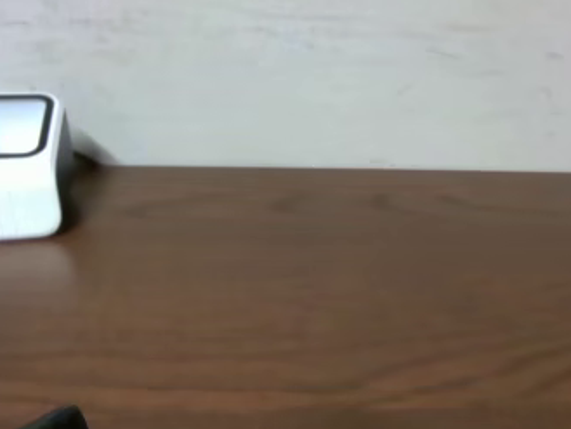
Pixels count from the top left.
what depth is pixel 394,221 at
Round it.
About 0.51 metres.
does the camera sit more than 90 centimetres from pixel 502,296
Nope.
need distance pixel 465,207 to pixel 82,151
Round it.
About 0.40 metres.
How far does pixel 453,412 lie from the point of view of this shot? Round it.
About 0.31 metres.
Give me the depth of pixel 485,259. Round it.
About 0.45 metres.
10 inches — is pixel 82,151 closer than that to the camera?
Nope.
